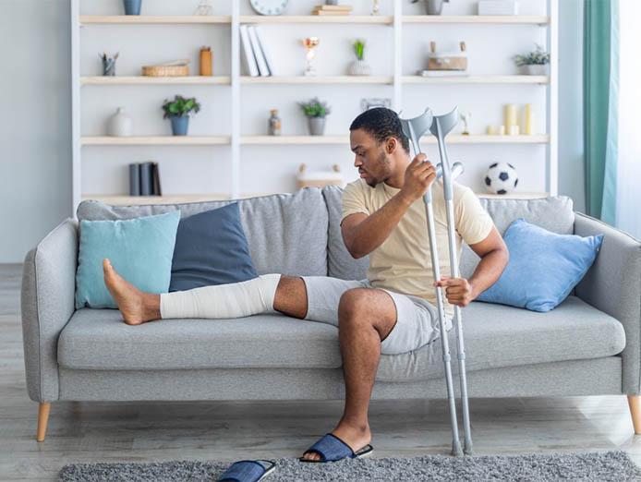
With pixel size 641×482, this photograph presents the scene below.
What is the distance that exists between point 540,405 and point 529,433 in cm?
32

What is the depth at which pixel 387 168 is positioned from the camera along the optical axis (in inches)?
124

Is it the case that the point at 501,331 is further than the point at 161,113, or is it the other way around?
the point at 161,113

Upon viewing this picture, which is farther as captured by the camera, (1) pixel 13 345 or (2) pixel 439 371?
(1) pixel 13 345

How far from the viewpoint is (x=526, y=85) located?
6.48 m

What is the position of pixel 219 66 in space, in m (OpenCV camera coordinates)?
(-0.64, -1.11, 6.40)

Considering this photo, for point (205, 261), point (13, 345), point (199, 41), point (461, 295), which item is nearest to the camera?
point (461, 295)

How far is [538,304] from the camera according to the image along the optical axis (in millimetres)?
3307

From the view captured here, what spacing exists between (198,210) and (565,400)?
4.87 feet

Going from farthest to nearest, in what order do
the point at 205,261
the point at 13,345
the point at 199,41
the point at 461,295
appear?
the point at 199,41, the point at 13,345, the point at 205,261, the point at 461,295

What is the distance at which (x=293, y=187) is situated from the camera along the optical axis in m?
6.49

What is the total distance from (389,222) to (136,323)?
33.5 inches

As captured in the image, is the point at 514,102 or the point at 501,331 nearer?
the point at 501,331

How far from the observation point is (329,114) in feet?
21.1

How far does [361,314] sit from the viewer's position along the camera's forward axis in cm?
294

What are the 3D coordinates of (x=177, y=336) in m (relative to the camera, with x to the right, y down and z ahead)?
(-0.43, 0.29, 3.05)

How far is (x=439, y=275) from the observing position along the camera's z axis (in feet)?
9.71

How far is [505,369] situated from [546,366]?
131 millimetres

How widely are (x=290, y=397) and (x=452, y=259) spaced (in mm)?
660

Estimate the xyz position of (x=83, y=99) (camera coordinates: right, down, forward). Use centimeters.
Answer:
(-150, -90, 639)

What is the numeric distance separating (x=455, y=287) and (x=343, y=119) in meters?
3.70

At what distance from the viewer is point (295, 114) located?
644cm

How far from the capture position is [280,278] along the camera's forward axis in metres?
3.26
